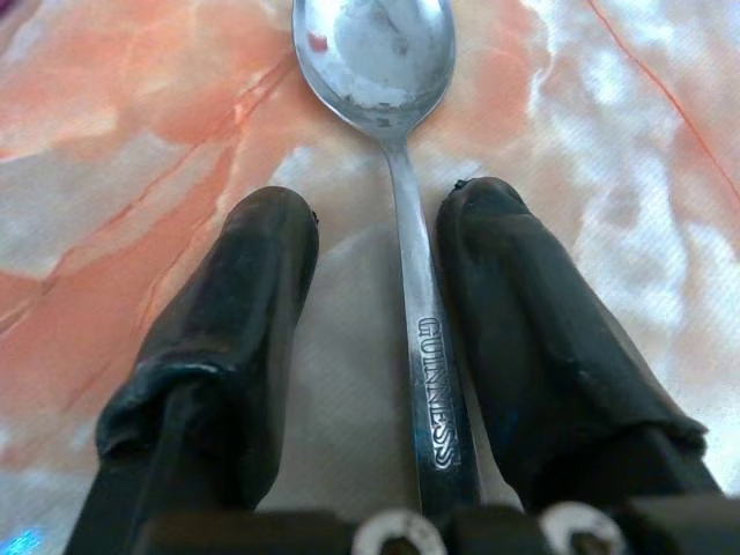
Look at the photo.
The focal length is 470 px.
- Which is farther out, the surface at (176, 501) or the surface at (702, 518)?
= surface at (176, 501)
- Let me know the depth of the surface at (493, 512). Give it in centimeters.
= 8.7
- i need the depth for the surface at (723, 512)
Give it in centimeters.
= 9.3
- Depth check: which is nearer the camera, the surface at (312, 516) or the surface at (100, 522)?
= surface at (312, 516)
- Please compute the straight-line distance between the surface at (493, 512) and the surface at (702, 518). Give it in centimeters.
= 4.3
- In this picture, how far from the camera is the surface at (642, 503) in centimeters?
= 9.9
